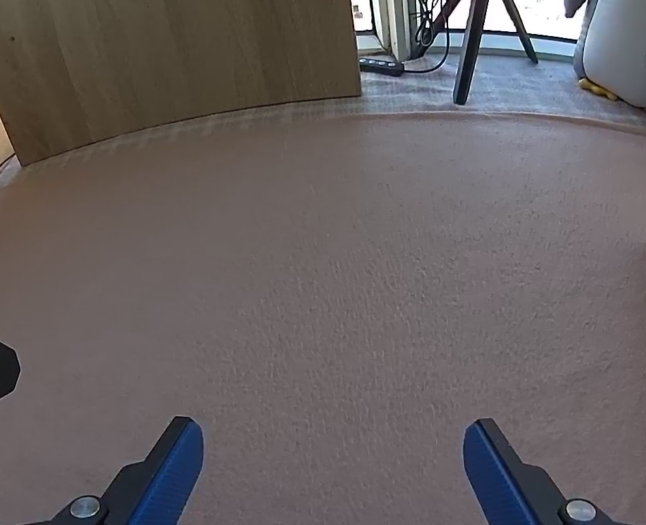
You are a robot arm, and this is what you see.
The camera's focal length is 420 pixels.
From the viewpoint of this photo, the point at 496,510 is 7.6 cm away.
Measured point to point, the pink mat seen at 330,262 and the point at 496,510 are 23.9 cm apart.
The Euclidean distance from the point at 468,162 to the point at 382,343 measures 19.9 cm.
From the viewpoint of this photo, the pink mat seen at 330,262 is 30.7 cm away.
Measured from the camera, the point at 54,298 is 33.9 cm away.
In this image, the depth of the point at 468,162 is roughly 36.0 cm.
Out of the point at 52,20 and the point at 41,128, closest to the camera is the point at 52,20.
